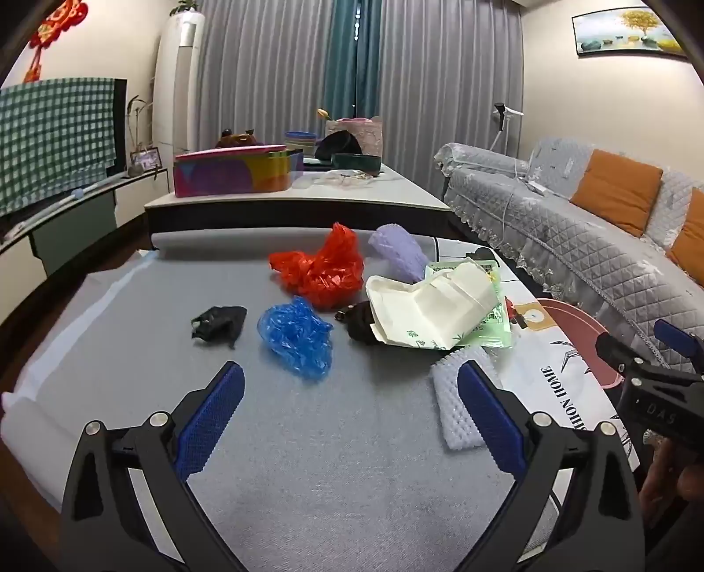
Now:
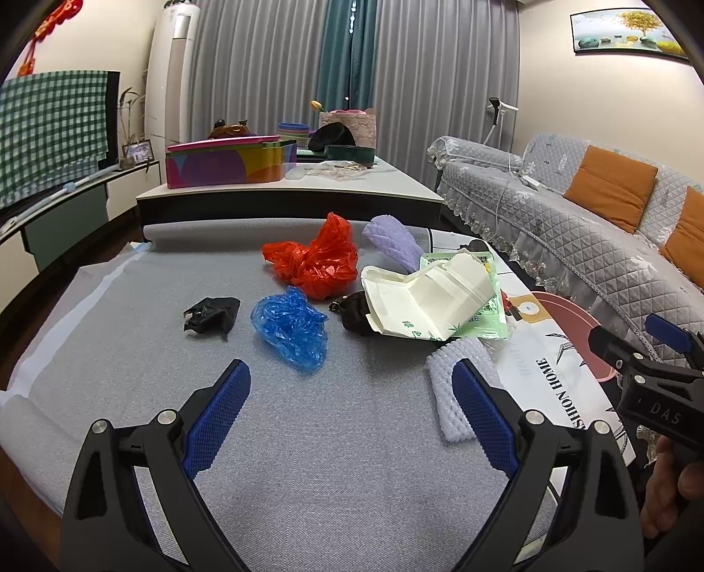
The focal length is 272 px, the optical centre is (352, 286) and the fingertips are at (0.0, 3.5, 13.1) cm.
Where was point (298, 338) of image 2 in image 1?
[303, 347]
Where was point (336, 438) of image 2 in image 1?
[340, 445]
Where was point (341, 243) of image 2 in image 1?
[346, 252]
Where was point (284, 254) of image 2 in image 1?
[291, 263]
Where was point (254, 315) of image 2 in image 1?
[261, 324]
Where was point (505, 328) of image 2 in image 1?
[510, 337]
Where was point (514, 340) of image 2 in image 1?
[518, 349]
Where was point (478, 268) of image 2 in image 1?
[482, 277]
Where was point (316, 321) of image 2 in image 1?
[321, 330]
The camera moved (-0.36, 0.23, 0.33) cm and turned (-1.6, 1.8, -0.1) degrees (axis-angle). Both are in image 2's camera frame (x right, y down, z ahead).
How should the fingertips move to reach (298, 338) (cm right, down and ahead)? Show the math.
In image 1: (303, 347)
Lens distortion: small
Without the rotation = (303, 347) rotated by (1.6, -1.8, 0.1) degrees = (294, 339)
Parallax in x = 294 − 298 = -4 px, too small to triangulate
Depth by eye ≈ 23.6 cm
Right of the camera = (x − centre x) × depth / focal length = (298 − 352) × 23.6 / 272 = -4.7 cm
Down from the camera = (y − centre y) × depth / focal length = (338 − 286) × 23.6 / 272 = 4.5 cm
From the fingertips = (right, down, depth) − fingertips = (-4.7, 4.5, 23.6) − (0.0, 3.5, 13.1) = (-4.7, 1.0, 10.5) cm
Between the fingers? no
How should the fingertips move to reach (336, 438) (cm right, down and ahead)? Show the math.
In image 1: (340, 445)
Lens distortion: too large to triangulate
Depth by eye ≈ 18.0 cm
Right of the camera ≈ -1.2 cm
Down from the camera ≈ 11.3 cm
From the fingertips = (right, down, depth) − fingertips = (-1.2, 11.3, 18.0) − (0.0, 3.5, 13.1) = (-1.2, 7.8, 4.9) cm
Between the fingers? no
